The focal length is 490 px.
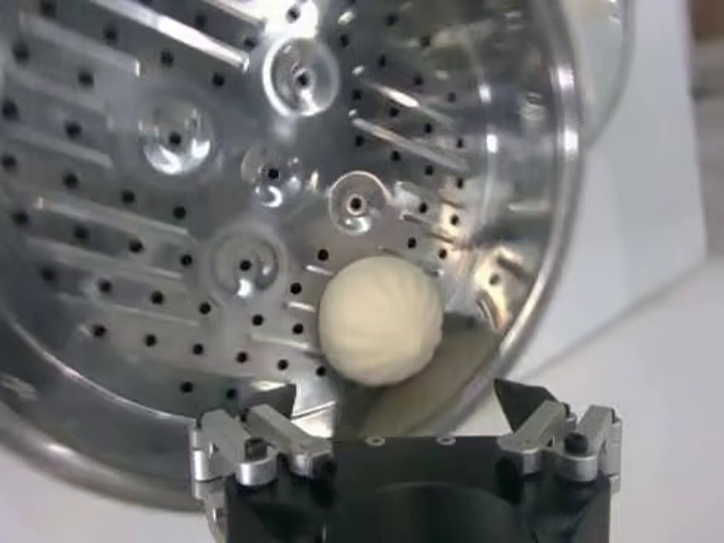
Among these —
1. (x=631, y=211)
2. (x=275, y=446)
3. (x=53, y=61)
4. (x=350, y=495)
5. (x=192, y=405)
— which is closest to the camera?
(x=350, y=495)

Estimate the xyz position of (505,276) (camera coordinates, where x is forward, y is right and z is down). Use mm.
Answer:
(281, 84, 3)

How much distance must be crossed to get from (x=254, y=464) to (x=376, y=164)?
191 mm

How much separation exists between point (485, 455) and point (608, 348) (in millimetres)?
479

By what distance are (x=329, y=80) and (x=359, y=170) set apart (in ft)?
0.17

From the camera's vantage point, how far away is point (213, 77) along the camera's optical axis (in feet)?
0.80

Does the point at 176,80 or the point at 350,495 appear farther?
the point at 176,80

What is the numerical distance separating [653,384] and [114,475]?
19.49 inches

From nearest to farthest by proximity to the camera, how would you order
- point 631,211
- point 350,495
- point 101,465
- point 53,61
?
point 350,495, point 101,465, point 53,61, point 631,211

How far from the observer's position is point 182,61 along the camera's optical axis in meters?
0.24

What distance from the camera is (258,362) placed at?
11.17 inches

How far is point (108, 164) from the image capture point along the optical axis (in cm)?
23.5

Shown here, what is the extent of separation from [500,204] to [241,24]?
0.574ft

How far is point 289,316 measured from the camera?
0.28m

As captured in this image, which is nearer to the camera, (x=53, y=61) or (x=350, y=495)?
(x=350, y=495)

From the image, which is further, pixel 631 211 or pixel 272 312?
pixel 631 211

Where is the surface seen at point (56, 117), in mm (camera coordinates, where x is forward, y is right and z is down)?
(223, -138, -70)

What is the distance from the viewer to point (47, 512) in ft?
1.27

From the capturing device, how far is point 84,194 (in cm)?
23.5

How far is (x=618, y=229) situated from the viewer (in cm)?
56.6

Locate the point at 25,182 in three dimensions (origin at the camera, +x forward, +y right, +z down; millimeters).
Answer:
(224, -153, -40)

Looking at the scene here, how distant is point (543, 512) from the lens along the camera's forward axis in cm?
13.0

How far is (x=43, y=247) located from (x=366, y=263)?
0.521 ft
